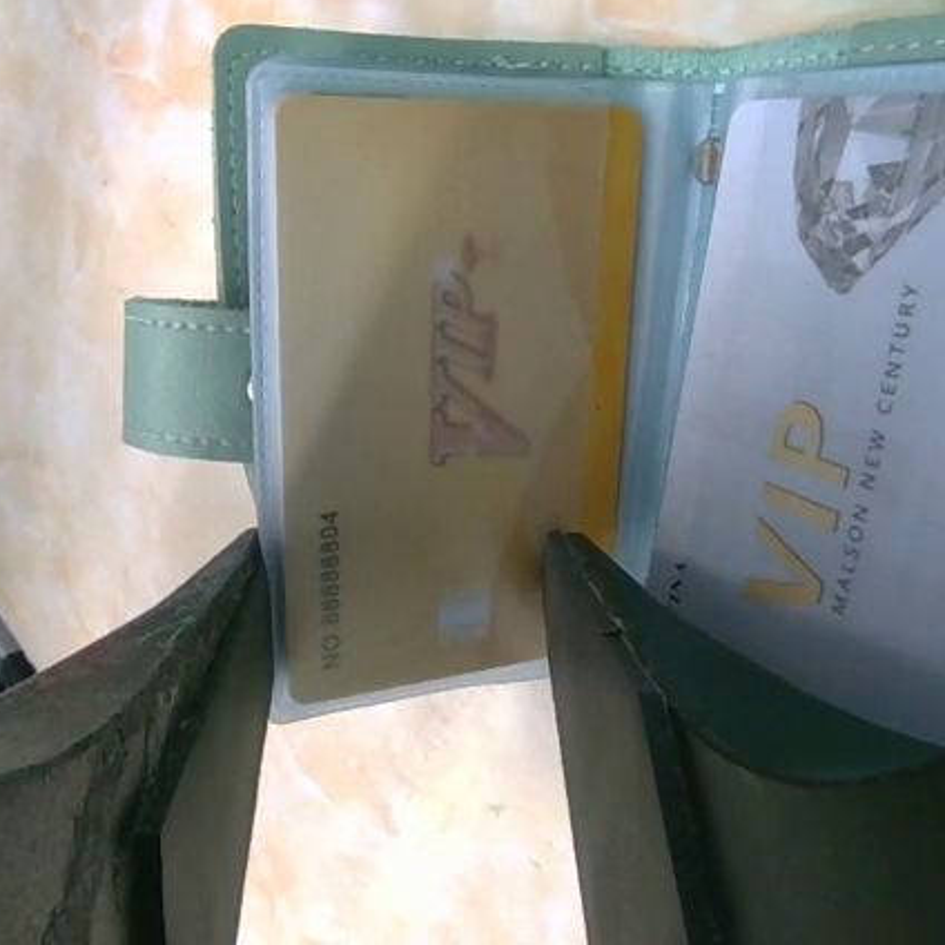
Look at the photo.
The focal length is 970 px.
I'd like the distance from the camera to the gold card.
Answer:
12.7cm.
Roughly how long would you say the gold card is?
Answer:
8.2cm.
